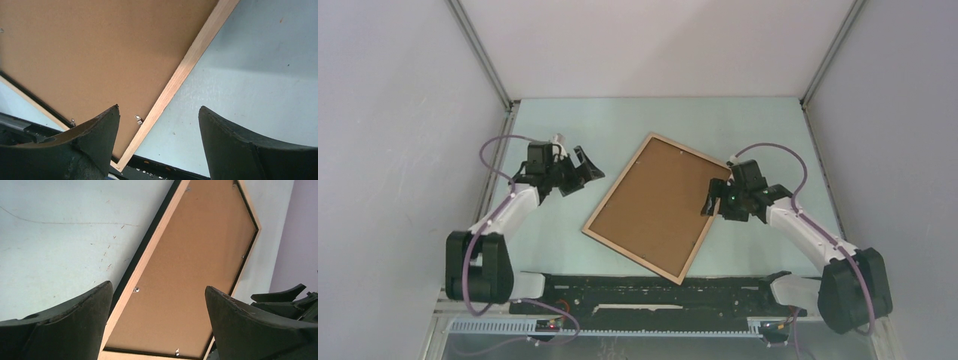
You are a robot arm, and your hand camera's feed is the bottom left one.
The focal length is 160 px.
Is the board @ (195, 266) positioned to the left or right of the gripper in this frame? right
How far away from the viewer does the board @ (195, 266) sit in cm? 33.8 centimetres
